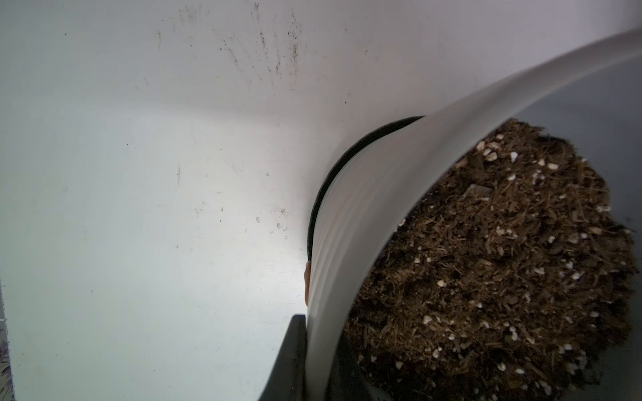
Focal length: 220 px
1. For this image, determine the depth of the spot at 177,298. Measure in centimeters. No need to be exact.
24 centimeters
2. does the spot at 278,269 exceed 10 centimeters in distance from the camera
Yes
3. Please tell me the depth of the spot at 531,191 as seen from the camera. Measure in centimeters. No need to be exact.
11 centimeters
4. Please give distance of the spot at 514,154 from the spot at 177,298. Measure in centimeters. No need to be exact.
31 centimeters
